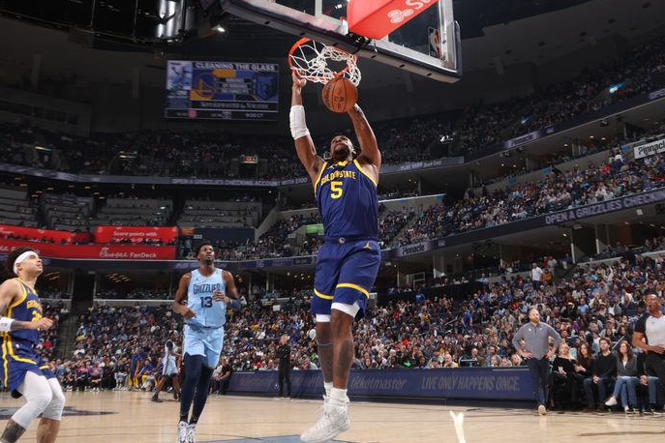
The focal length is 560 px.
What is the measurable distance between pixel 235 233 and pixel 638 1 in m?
27.8

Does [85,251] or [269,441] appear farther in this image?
[85,251]

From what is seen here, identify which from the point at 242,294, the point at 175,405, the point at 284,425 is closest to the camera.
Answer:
the point at 284,425

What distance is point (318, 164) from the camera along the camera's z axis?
15.5 feet

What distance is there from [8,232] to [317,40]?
105 ft

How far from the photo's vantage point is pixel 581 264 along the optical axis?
24293mm

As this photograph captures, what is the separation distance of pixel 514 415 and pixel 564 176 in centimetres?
2126

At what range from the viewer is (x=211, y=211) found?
40574mm

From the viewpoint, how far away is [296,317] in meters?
28.8

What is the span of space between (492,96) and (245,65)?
56.7 feet

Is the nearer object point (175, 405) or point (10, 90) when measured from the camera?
point (175, 405)

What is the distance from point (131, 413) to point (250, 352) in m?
14.1

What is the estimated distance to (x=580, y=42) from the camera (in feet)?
116

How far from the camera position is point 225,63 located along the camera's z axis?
3598 cm

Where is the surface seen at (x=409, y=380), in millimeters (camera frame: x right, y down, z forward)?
(1990, 4096, 14489)

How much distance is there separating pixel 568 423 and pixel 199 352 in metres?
5.50

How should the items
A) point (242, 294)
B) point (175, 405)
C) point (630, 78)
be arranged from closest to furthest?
1. point (175, 405)
2. point (630, 78)
3. point (242, 294)

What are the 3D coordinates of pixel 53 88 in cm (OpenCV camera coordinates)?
(-2121, -1013, 4218)

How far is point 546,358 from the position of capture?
33.6ft

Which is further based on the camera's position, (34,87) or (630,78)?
(34,87)

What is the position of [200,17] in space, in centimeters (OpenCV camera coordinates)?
(-303, -470, 1281)

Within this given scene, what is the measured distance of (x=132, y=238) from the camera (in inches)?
1421

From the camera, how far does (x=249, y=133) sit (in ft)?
146
